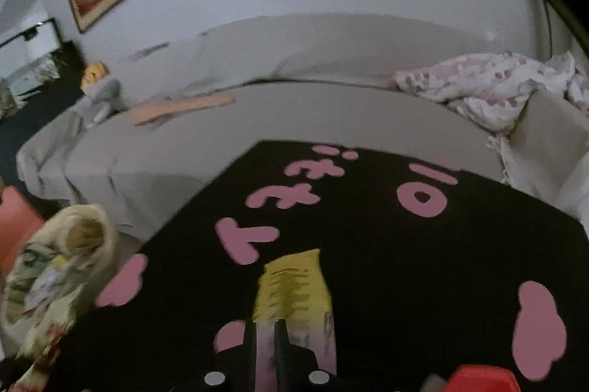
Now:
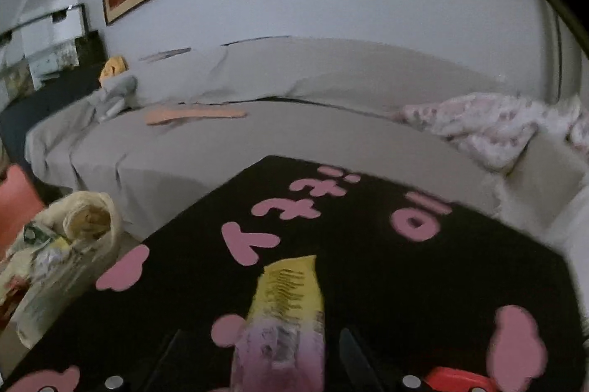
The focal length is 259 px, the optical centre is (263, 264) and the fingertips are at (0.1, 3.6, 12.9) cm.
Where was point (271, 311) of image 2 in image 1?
[276, 316]
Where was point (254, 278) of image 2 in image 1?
[255, 279]
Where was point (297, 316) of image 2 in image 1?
[304, 319]
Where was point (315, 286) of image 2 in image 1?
[321, 283]
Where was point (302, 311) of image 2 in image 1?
[309, 312]
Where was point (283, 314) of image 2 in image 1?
[289, 318]
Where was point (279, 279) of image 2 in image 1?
[282, 279]
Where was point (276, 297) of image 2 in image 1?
[280, 300]
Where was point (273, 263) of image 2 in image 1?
[274, 261]
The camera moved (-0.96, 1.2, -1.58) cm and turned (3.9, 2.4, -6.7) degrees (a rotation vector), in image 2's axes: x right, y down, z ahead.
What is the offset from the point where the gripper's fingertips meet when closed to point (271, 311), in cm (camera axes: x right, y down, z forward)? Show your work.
Same point in image 1: (276, 316)
Lens distortion: small
Corrected for the turn = (276, 316) rotated by (-3.9, -2.4, 6.7) degrees = (258, 335)
Shift in y = 335 - 311 = 24 px
Pixels from centre = 335 - 264 = 71 px
Depth = (focal length * move down - pixels from centre * move ahead) / shift = (259 * 1.2 - 71 * (-1.58)) / 24 = (310.8 - (-112.18)) / 24 = 422.98 / 24 = 17.6 cm
Right of the camera = (x - centre x) * depth / focal length = (271 - 263) * 17.6 / 259 = 0.5 cm
Down from the camera = (y - centre y) * depth / focal length = (311 - 264) * 17.6 / 259 = 3.2 cm
From the fingertips = (right, down, depth) - fingertips = (0.5, 3.2, 17.6) - (0.1, 3.6, 12.9) = (0.4, -0.4, 4.7) cm
Between the fingers? no
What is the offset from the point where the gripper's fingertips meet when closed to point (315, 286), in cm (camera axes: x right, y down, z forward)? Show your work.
Same point in image 1: (321, 283)
Lens distortion: small
Corrected for the turn = (321, 283) rotated by (-3.9, -2.4, 6.7) degrees = (307, 307)
Shift in y = 307 - 286 = 21 px
Pixels from centre = 307 - 264 = 43 px
Depth = (focal length * move down - pixels from centre * move ahead) / shift = (259 * 1.2 - 43 * (-1.58)) / 21 = (310.8 - (-67.94)) / 21 = 378.74 / 21 = 18.0 cm
Right of the camera = (x - centre x) * depth / focal length = (315 - 263) * 18.0 / 259 = 3.6 cm
Down from the camera = (y - centre y) * depth / focal length = (286 - 264) * 18.0 / 259 = 1.5 cm
From the fingertips = (right, down, depth) - fingertips = (3.6, 1.5, 18.0) - (0.1, 3.6, 12.9) = (3.5, -2.1, 5.1) cm
Between the fingers? no
